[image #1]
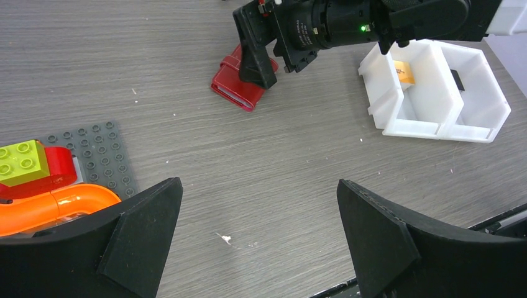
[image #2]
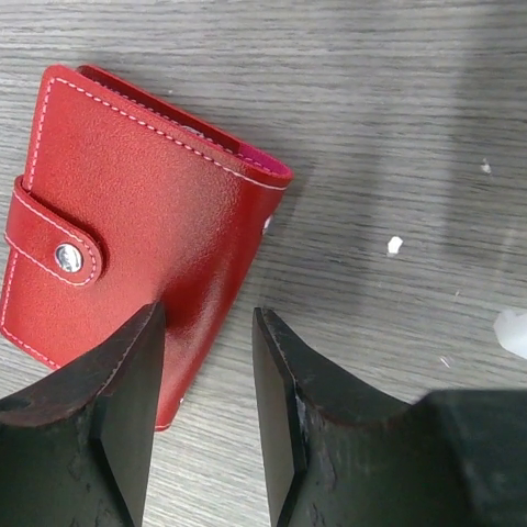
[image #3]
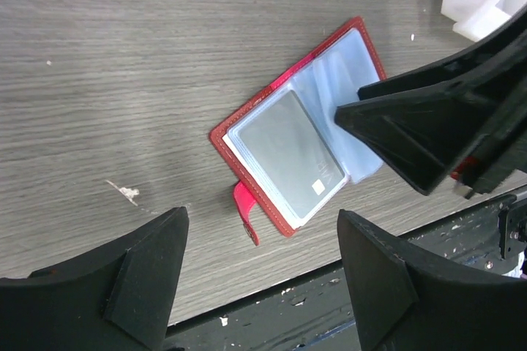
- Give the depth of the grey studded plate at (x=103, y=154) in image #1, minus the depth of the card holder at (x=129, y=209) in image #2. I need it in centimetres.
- 19.6 cm.
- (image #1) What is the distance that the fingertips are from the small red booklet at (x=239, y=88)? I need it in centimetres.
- About 28.5 cm.
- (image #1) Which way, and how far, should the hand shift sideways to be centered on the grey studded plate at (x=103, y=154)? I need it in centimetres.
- Left: 19.6 cm.
